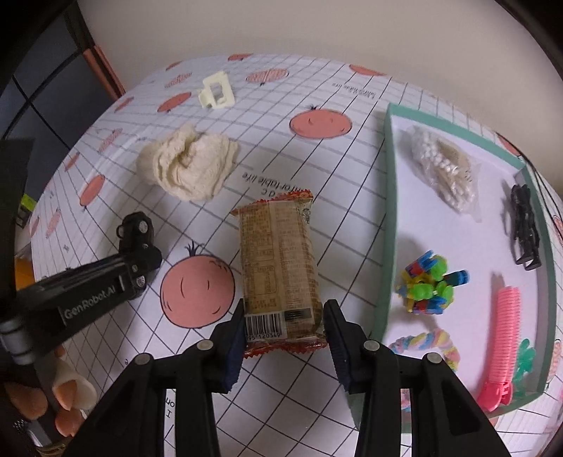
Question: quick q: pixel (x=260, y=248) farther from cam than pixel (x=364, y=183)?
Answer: No

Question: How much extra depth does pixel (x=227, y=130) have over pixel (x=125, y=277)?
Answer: Roughly 13.7cm

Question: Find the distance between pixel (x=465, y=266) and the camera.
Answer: Roughly 13.5cm

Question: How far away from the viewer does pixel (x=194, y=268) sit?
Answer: Roughly 16.6cm

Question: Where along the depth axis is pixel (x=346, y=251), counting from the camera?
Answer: Roughly 15.6cm

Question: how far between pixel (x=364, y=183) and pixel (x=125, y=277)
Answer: Roughly 18.9cm

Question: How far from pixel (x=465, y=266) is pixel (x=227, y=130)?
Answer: Roughly 28.5cm

